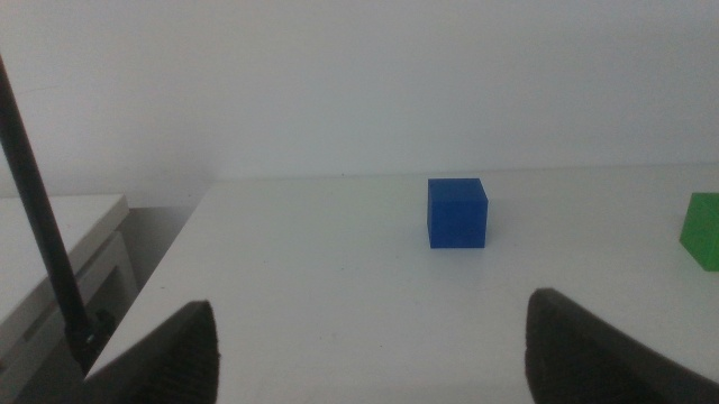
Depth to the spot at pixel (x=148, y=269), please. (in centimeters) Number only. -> 73.1
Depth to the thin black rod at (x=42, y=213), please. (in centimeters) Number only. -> 43.9
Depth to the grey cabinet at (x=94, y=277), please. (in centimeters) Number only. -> 58.1
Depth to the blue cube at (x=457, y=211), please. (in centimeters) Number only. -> 46.4
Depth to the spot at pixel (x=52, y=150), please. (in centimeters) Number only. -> 65.1
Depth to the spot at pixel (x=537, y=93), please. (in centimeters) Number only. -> 59.3
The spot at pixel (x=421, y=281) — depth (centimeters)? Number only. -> 44.0
